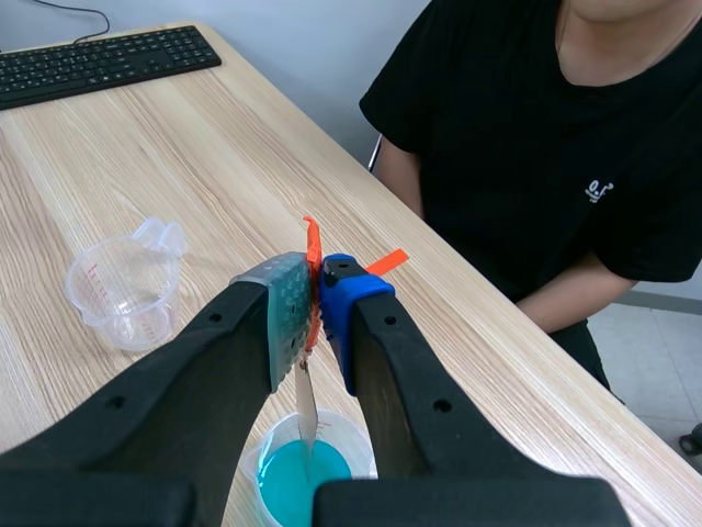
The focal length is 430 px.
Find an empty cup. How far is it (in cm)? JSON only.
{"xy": [124, 286], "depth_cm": 44.9}
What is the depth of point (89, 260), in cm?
39.7
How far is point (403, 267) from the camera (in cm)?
55.5
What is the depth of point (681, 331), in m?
1.487
